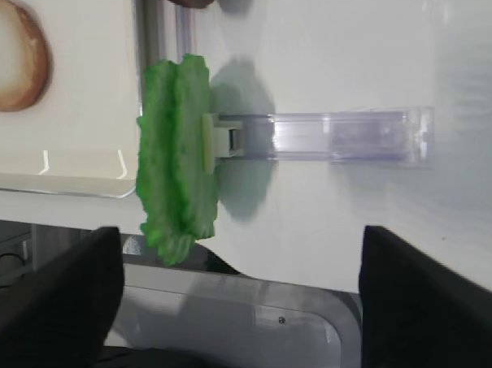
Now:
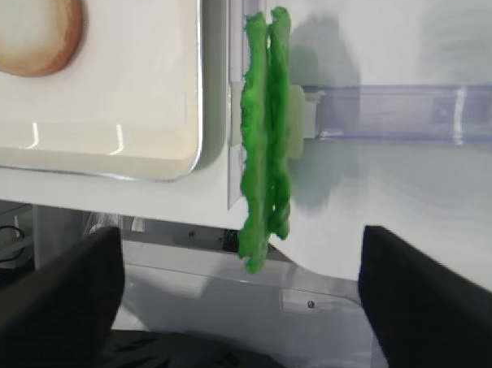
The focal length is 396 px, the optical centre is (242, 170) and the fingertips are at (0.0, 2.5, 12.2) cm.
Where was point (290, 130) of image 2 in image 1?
[188, 148]
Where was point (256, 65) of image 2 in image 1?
[149, 99]
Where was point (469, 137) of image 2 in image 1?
[366, 156]
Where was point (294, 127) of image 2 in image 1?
[207, 148]
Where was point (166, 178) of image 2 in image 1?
[117, 194]
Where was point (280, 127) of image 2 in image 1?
[175, 145]
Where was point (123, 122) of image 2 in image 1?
[83, 148]
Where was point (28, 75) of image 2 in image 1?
[3, 111]
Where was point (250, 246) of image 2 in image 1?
[153, 240]
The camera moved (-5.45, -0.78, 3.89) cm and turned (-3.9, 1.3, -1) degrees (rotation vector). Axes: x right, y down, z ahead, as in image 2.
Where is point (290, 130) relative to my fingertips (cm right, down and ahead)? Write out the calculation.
Match in image 1: (188, 148)
Lens distortion: small
With the camera's turn undone = (188, 148) rotated by (3.9, -1.3, 1) degrees = (179, 120)
Disparity in x = 179 - 290 = -111 px
Pixels from centre = 179 - 242 = -63 px
Depth = (focal length · move right - pixels from centre · move ahead) / disparity = (396 · (-5.45) - (-63) · 3.89) / (-111) = (-2158.2 - (-245.07)) / (-111) = -1913.13 / (-111) = 17.2 cm
Right of the camera = (x - centre x) · depth / focal length = (290 - 242) · 17.2 / 396 = 2.1 cm
Down from the camera = (y - centre y) · depth / focal length = (130 - 170) · 17.2 / 396 = -1.7 cm
Offset = (right, down, depth) - fingertips = (2.1, -1.7, 17.2) - (0.0, 2.5, 12.2) = (2.1, -4.2, 5.0) cm
Is that point where the fingertips would close? no
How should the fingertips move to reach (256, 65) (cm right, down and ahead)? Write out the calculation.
Match in image 1: (149, 99)
Lens distortion: small
With the camera's turn undone = (149, 99) rotated by (3.9, -1.3, 1) degrees = (140, 69)
Disparity in x = 140 - 256 = -116 px
Pixels from centre = 140 - 242 = -102 px
Depth = (focal length · move right - pixels from centre · move ahead) / disparity = (396 · (-5.45) - (-102) · 3.89) / (-116) = (-2158.2 - (-396.78)) / (-116) = -1761.42 / (-116) = 15.2 cm
Right of the camera = (x - centre x) · depth / focal length = (256 - 242) · 15.2 / 396 = 0.5 cm
Down from the camera = (y - centre y) · depth / focal length = (65 - 170) · 15.2 / 396 = -4.0 cm
Offset = (right, down, depth) - fingertips = (0.5, -4.0, 15.2) - (0.0, 2.5, 12.2) = (0.5, -6.5, 3.0) cm
Is that point where the fingertips would close? no
